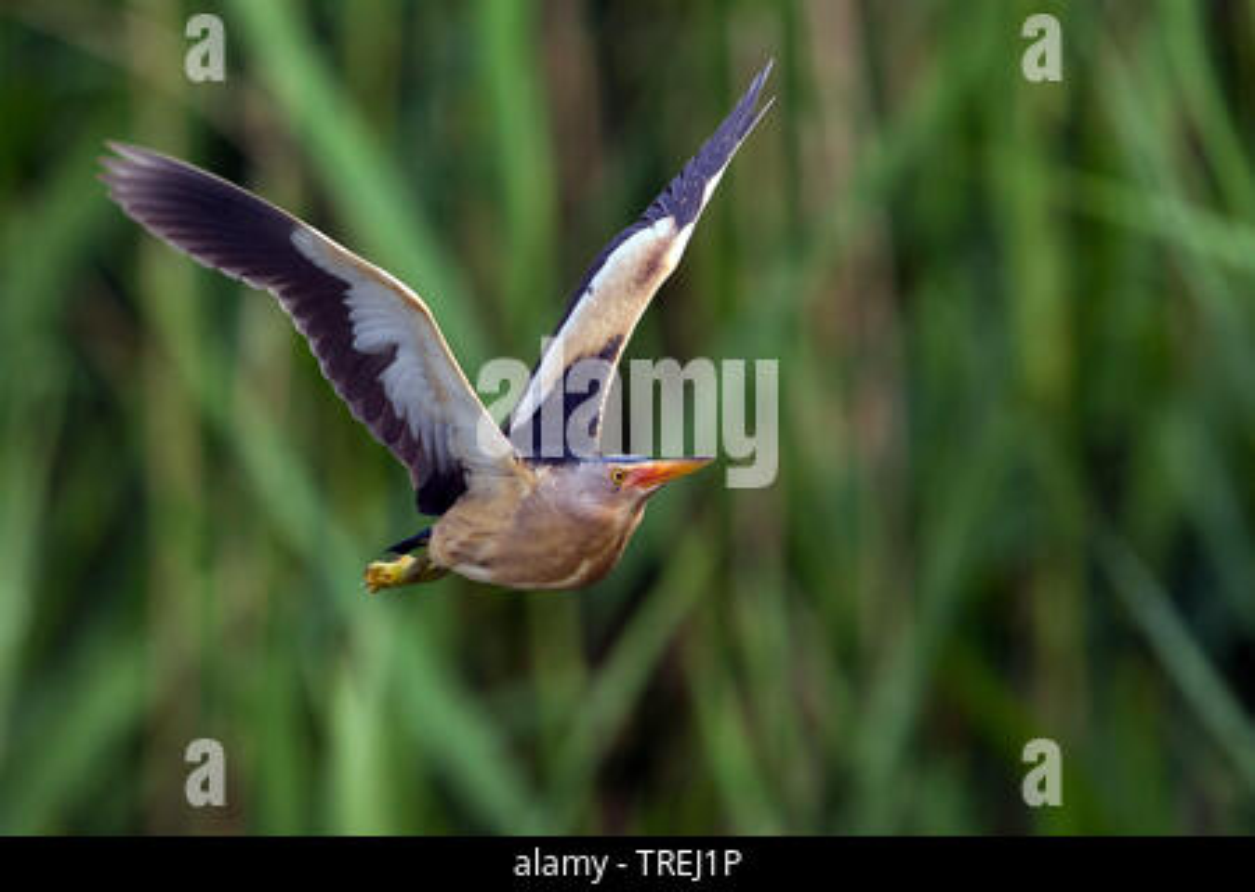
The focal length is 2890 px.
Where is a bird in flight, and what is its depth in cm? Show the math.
Pixel: (430, 394)
Endpoints: (101, 177), (676, 478)
Apparent span = √((676 - 101)² + (478 - 177)²) = 649 px
True span ≈ 31.0 cm
Distance = focal length × true span / apparent span = 2890 × 31.0 / 649 = 138.0 cm
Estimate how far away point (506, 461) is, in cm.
133.5
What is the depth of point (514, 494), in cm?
131.6
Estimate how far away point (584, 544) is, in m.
1.277
